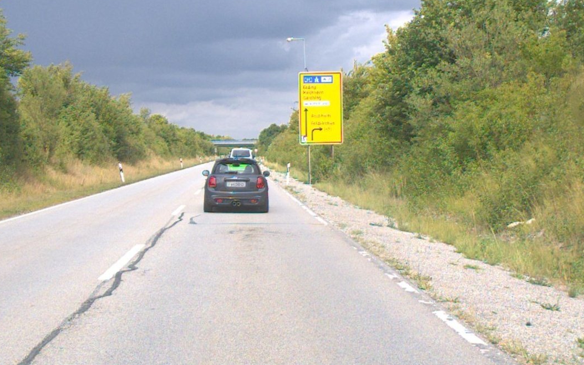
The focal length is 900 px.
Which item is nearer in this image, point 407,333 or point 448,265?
point 407,333

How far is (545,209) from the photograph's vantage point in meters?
17.5

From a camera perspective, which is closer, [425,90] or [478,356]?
[478,356]

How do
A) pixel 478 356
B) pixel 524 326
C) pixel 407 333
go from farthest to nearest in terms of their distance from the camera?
pixel 524 326 > pixel 407 333 > pixel 478 356

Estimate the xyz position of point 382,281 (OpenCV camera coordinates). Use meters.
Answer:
(1.11, 1.15, 11.06)

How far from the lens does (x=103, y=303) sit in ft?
30.0

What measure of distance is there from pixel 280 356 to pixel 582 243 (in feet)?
31.2

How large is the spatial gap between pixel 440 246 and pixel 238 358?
1064cm

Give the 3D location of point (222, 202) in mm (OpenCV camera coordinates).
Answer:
(-1766, 487, 22611)

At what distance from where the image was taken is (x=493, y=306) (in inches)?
382

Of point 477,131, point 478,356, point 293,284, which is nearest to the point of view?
point 478,356

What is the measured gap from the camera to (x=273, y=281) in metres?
10.9

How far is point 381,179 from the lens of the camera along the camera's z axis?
3749 centimetres

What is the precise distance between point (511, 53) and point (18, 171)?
2174 centimetres

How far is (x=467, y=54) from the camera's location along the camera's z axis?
2977 cm

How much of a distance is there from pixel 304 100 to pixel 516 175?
28.2 meters

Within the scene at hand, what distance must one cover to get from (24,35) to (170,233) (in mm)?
20757

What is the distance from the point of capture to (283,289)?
33.7 ft

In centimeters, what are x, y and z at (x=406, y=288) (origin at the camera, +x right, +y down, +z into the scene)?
(131, 116, 1041)

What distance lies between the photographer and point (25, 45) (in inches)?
1389

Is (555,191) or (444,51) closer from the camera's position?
(555,191)

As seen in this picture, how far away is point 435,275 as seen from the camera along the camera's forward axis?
456 inches

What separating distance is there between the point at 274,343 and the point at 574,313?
155 inches
